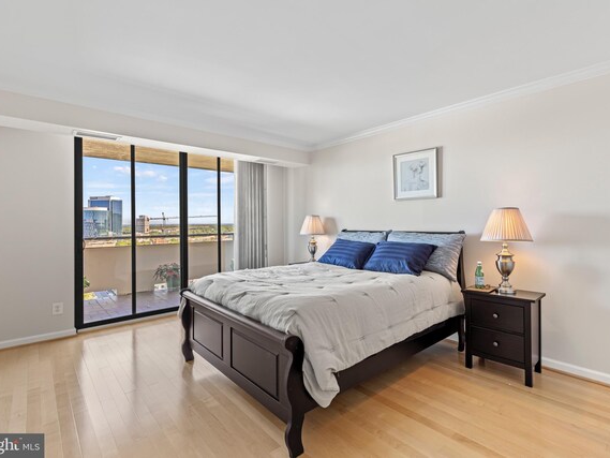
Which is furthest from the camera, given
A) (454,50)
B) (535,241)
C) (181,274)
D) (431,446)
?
(181,274)

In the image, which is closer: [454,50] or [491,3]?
[491,3]

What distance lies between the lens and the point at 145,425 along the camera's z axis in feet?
6.53

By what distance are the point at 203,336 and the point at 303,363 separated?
1264mm

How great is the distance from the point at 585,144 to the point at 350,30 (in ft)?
6.99

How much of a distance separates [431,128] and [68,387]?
163 inches

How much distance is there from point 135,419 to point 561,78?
161 inches

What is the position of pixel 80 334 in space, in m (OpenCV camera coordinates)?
(-2.53, 1.19, 3.64)

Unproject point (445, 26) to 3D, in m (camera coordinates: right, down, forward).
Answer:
(0.88, -1.27, 1.96)

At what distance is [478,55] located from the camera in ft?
7.56

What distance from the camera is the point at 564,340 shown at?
2.62 m

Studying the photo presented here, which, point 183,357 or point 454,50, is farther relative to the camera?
point 183,357

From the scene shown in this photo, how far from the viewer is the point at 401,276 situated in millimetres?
2841

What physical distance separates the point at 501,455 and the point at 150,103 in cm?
395

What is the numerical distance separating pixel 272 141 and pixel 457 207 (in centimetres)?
263

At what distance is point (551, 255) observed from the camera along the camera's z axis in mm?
2683

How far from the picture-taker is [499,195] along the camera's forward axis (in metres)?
2.99

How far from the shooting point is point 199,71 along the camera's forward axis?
2599 mm

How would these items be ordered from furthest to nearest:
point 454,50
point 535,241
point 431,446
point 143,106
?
1. point 143,106
2. point 535,241
3. point 454,50
4. point 431,446

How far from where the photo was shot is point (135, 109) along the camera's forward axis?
333cm

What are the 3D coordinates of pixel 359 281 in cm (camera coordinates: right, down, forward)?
(47, 45, 271)

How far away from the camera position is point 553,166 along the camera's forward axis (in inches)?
105
